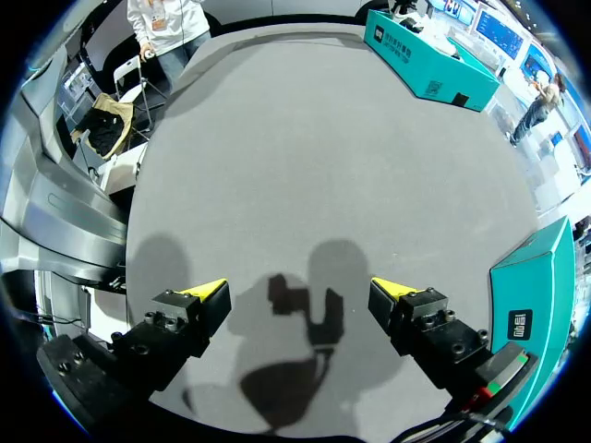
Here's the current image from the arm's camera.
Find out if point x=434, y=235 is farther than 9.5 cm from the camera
yes

